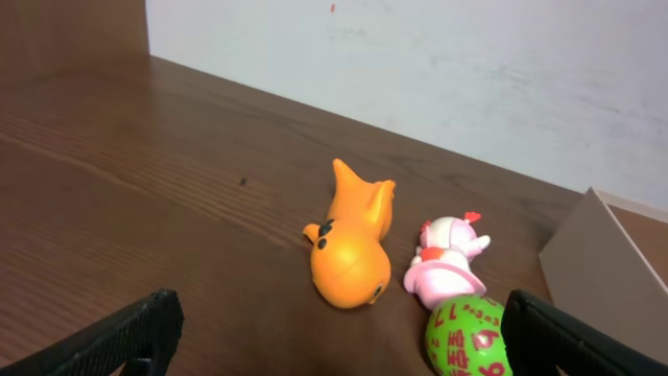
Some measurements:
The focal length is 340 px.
**Along the image's horizontal axis, which side of the green ball do the jaws fall on?
(A) right
(B) left**
B

**Pick the green ball as your reference: is the orange toy animal to the left or to the right in the frame?
(A) right
(B) left**
B

**Would the gripper fingertips undershoot the green ball given a forward move of 200 mm?
(A) No
(B) Yes**
A

**With the green ball as the fixed target, is the orange toy animal moved down or up in the image?
(A) up
(B) down**
B

